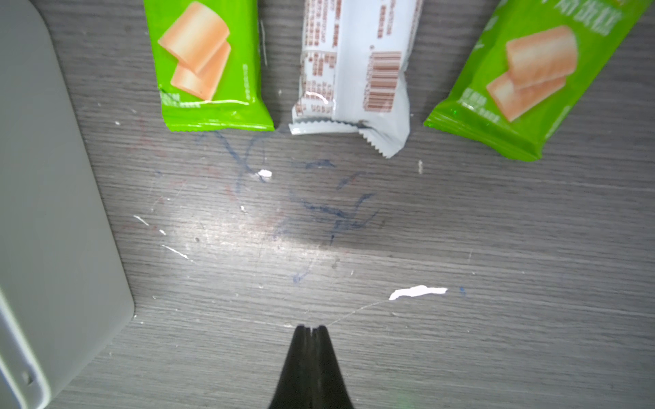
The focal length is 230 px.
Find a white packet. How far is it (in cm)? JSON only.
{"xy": [358, 34], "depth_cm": 8.8}
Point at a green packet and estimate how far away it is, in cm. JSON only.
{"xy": [547, 44], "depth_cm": 8.7}
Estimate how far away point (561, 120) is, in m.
0.094
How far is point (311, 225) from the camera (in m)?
0.130
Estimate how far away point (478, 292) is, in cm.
13.7
